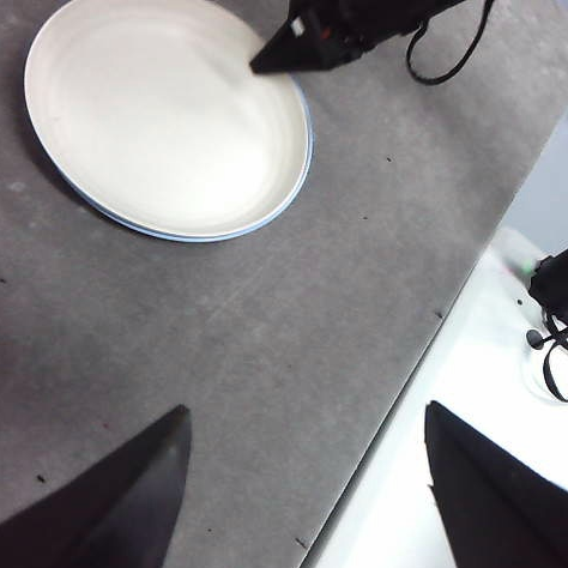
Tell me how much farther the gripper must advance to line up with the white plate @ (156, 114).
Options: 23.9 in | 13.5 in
13.5 in
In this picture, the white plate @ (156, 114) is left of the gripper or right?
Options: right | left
left
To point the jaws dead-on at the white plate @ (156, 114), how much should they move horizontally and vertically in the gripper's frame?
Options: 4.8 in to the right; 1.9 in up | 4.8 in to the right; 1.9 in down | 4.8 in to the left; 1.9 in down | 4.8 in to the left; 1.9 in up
4.8 in to the left; 1.9 in up
